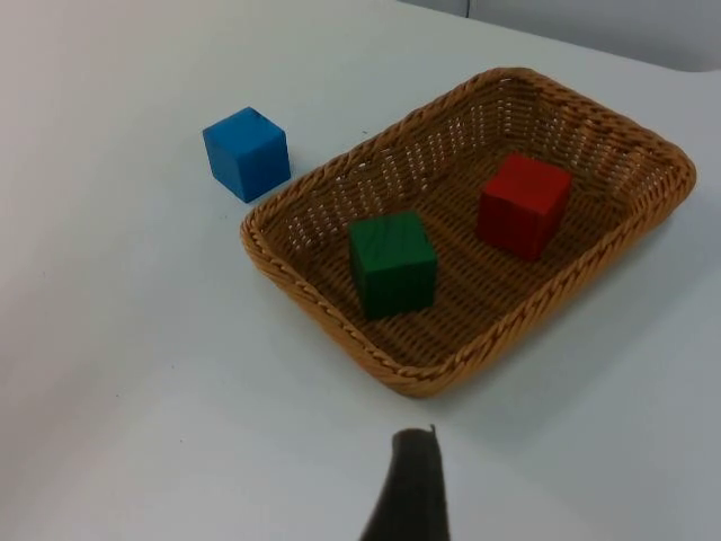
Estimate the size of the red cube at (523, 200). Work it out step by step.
Real span ~ 6.8 cm
Edges: (503, 248), (540, 161)
Apparent span = sqrt((540 - 503)**2 + (248 - 161)**2) = 95 px
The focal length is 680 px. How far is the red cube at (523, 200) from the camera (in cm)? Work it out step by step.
Distance = focal length * real span / apparent span = 680 * 6.8 / 95 = 48.7 cm
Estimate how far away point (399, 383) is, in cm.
38.7
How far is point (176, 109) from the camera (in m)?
0.669
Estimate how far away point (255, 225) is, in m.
0.467
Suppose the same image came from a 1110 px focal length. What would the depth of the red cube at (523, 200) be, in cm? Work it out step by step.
Distance = focal length * real span / apparent span = 1110 * 6.8 / 95 = 79.5 cm
